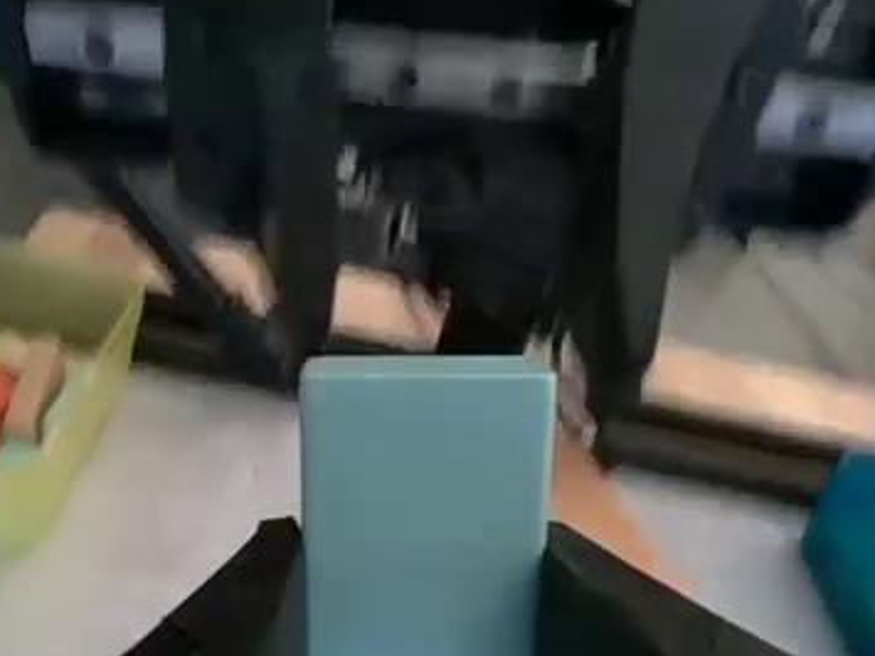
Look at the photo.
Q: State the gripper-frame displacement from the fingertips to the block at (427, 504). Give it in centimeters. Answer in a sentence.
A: Seen from the gripper's frame, the fingertips reach the block at (427, 504) by moving 0.1 cm to the right, 1.4 cm up and 0.8 cm back.
